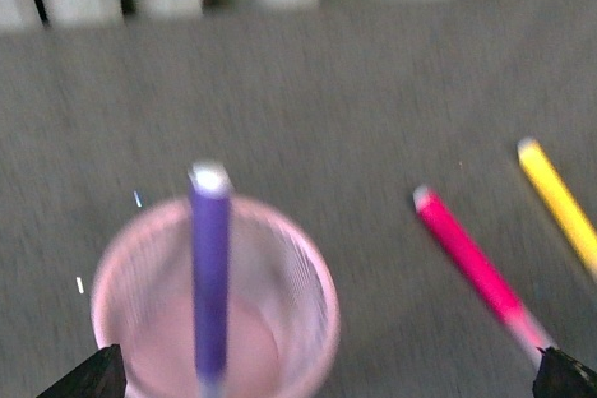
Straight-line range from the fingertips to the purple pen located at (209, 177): 10.6 centimeters.
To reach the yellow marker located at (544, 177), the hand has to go right.
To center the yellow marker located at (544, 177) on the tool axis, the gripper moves 18.9 centimeters right and 6.6 centimeters down.
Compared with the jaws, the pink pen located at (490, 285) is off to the right.
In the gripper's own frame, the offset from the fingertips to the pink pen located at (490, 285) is 12.7 centimeters right, 10.7 centimeters down and 19.7 centimeters forward.
